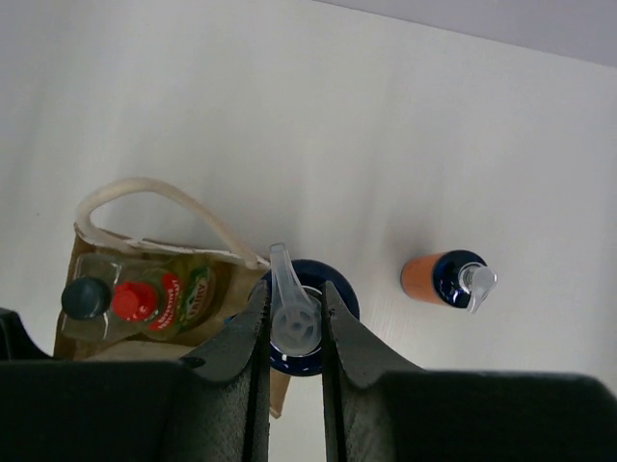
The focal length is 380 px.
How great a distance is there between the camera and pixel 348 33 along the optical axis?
0.525 meters

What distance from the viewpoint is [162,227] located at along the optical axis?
489 millimetres

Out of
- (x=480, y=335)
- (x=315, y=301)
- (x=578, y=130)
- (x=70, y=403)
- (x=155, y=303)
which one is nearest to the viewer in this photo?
(x=70, y=403)

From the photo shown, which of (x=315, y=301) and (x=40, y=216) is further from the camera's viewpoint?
(x=40, y=216)

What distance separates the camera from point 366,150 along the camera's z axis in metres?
0.505

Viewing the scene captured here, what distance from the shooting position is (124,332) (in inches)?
13.11

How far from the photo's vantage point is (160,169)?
1.634 ft

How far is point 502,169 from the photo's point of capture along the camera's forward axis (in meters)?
0.504

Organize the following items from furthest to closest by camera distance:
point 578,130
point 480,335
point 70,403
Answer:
1. point 578,130
2. point 480,335
3. point 70,403

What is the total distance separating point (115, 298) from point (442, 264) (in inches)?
11.03

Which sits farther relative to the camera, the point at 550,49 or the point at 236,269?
the point at 550,49

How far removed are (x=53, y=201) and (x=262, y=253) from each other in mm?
284

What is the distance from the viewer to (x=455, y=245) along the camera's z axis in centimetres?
49.1

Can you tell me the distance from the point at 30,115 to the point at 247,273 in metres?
0.366

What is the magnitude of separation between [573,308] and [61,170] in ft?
2.278

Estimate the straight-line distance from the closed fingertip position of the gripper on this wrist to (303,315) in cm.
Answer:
1.6

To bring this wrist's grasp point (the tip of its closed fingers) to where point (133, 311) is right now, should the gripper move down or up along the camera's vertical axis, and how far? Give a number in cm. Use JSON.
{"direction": "down", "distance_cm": 3.7}

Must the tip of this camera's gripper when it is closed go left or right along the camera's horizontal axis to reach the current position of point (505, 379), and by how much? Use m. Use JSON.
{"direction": "right", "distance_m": 0.021}

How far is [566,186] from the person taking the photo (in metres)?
0.502

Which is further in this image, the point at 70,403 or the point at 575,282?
the point at 575,282

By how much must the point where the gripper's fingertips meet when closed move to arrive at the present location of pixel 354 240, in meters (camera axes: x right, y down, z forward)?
(0.063, -0.012, 0.341)

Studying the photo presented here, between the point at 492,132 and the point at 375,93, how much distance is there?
0.167 metres

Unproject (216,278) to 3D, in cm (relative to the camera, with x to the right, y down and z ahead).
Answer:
(-10.9, 5.3, 45.0)

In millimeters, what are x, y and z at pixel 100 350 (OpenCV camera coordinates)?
(-205, 115, 370)

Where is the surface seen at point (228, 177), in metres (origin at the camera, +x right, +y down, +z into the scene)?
(-0.105, -0.075, 0.498)

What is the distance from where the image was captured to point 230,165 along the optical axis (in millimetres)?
500

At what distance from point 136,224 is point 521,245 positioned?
1.651 feet
